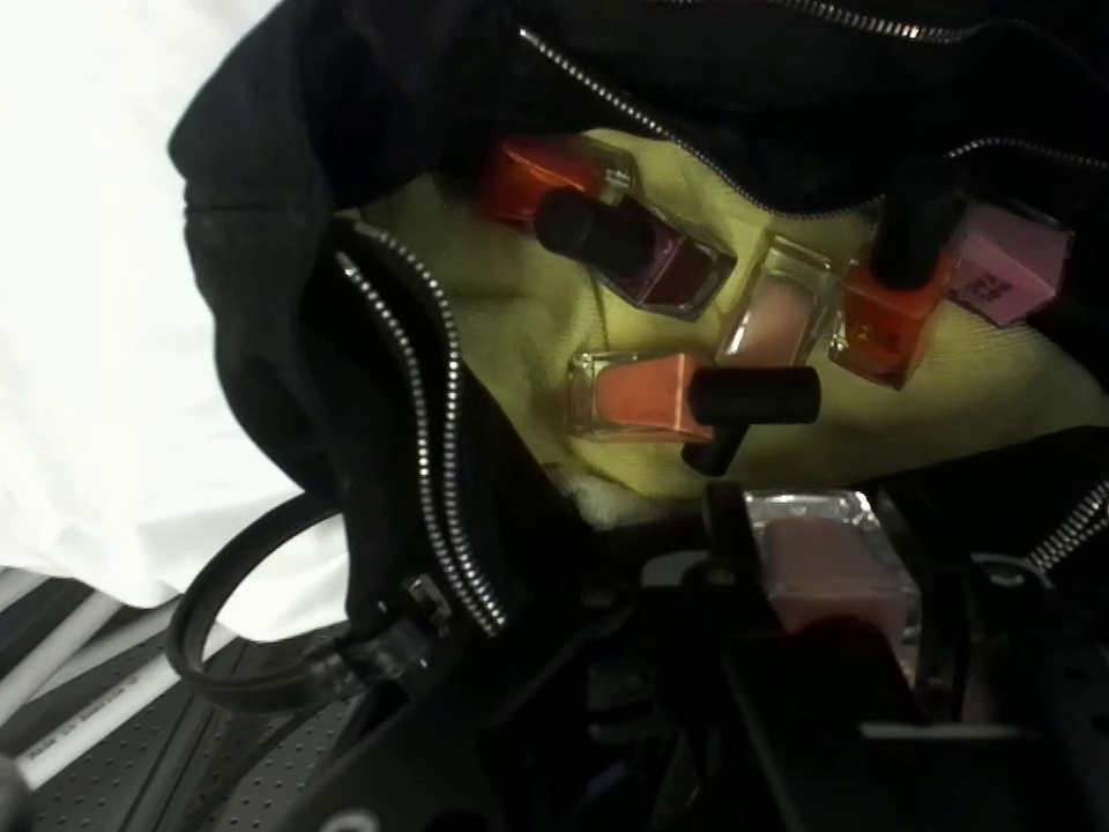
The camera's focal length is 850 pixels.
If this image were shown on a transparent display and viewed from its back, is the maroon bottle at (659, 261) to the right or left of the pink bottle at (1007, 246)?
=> right
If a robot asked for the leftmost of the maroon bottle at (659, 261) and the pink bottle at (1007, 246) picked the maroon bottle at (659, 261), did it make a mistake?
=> no
